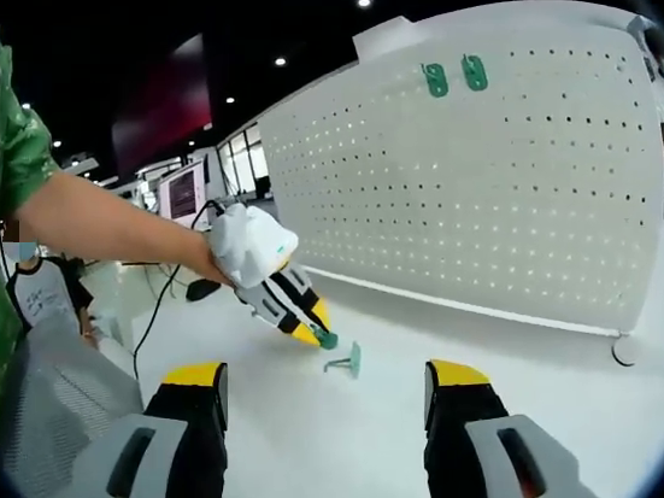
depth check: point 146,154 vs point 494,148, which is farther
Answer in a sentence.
Point 146,154 is further away.
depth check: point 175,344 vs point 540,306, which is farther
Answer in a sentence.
Point 175,344 is further away.
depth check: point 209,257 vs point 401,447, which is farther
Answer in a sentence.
Point 209,257 is further away.
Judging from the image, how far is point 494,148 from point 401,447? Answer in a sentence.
That's roughly 319mm.
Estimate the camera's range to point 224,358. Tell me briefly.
Estimated at 330mm.
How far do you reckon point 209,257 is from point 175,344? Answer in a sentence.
My estimate is 240mm.
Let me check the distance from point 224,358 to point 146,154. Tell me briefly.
Just about 798mm.
